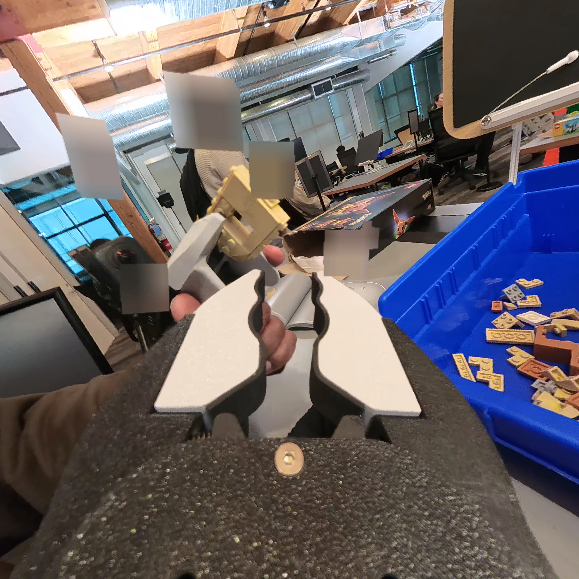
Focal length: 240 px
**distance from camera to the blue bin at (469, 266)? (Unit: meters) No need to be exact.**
0.24 m.

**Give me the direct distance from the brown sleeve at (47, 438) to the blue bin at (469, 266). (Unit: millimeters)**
471 mm.

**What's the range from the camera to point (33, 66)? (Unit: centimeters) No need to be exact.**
212 cm.

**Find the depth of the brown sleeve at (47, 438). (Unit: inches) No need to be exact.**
10 in.

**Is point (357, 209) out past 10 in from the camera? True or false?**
True.

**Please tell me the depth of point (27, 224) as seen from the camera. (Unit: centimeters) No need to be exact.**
327 cm.

